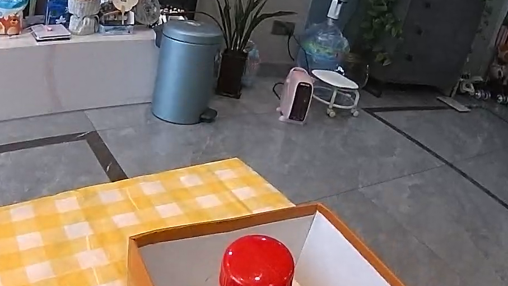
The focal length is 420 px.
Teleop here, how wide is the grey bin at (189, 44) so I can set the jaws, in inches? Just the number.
9.3
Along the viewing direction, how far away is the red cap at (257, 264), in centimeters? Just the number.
12.0
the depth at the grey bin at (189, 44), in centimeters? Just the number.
155.1
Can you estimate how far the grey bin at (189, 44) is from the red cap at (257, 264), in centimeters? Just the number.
158.4
